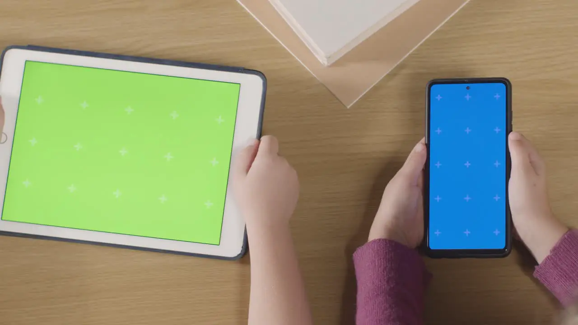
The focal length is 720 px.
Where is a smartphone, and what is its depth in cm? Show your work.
Location: (467, 168)
Opposite edges: (467, 256), (468, 79)
Apparent size = sqrt((468 - 467)**2 + (256 - 79)**2) = 177 px
Real size ~ 16.2 cm
Distance from the camera = focal length * real size / apparent size = 720 * 16.2 / 177 = 65.9 cm
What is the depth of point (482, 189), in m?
0.66
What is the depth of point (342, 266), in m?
0.66
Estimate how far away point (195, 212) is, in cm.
65.8
